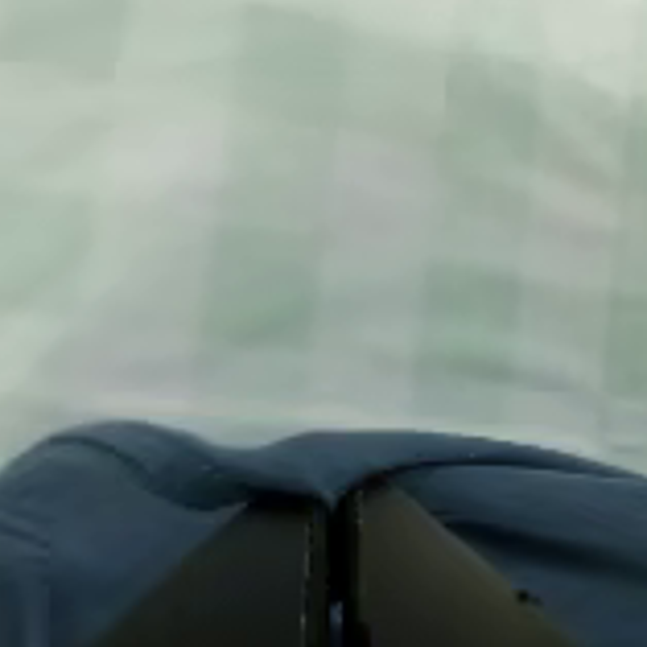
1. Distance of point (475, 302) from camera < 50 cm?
Yes
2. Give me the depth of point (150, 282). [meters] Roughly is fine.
Maybe 0.32 m.
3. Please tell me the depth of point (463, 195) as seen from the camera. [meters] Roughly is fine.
That's 0.35 m.
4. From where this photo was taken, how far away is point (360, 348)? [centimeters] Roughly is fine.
Somewhere near 33 cm.
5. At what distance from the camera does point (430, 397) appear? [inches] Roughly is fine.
About 13 in.
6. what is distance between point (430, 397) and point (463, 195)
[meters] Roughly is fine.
Roughly 0.07 m.
